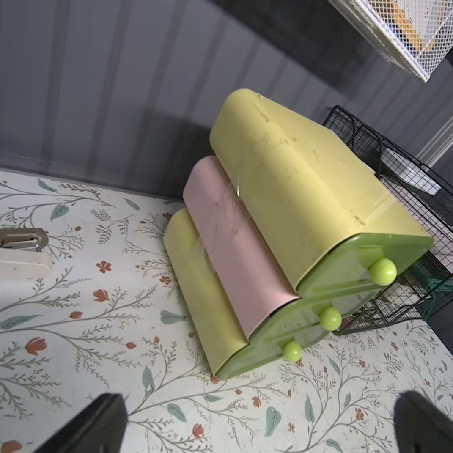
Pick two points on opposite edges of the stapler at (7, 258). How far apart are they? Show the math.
Physical size ≈ 4.5 cm
Edges: (7, 229), (7, 277)
Apparent size = 277 - 229 = 48 px
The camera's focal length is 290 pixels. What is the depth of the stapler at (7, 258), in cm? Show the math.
Depth = focal length * physical size / apparent size = 290 * 4.5 / 48 = 27.2 cm
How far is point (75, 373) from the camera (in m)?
0.255
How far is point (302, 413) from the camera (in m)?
0.348
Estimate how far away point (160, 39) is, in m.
0.363
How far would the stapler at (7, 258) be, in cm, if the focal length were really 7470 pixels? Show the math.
Depth = focal length * physical size / apparent size = 7470 * 4.5 / 48 = 700.3 cm
